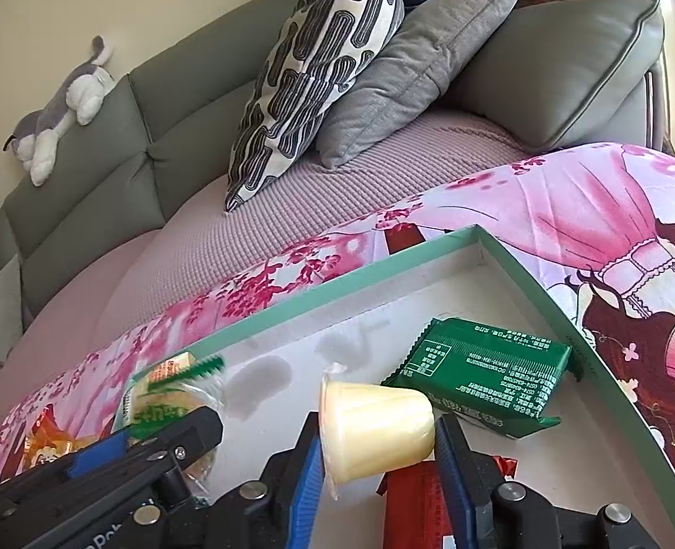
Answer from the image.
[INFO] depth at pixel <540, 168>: 291 millimetres.
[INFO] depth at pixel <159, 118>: 919 millimetres.
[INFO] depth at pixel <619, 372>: 126 millimetres.
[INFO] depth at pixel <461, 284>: 217 millimetres.
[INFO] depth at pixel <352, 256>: 290 millimetres.
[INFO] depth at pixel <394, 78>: 421 millimetres.
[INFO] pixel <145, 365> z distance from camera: 311 millimetres.
